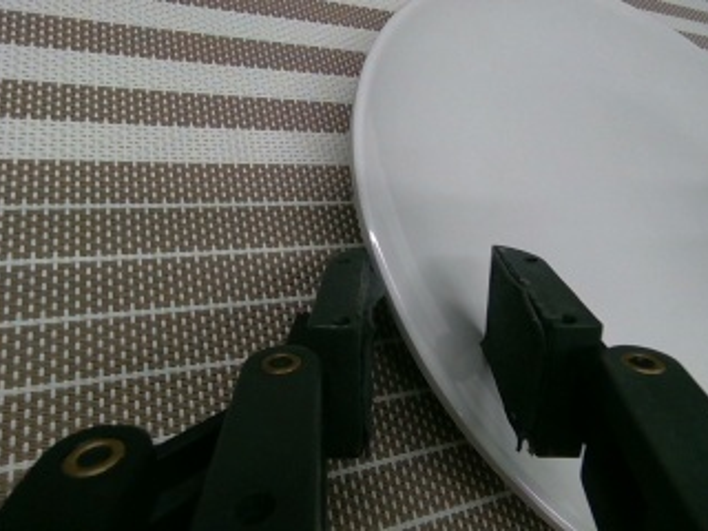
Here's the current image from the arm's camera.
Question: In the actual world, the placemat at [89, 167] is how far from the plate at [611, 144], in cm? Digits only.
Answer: 16.4

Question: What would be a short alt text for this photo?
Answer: Black gripper at a white plate's rim

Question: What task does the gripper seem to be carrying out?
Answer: Grasping a plate by its edge

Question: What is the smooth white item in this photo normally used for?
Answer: Serving food

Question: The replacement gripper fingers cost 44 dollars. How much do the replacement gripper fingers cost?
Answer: 44 dollars

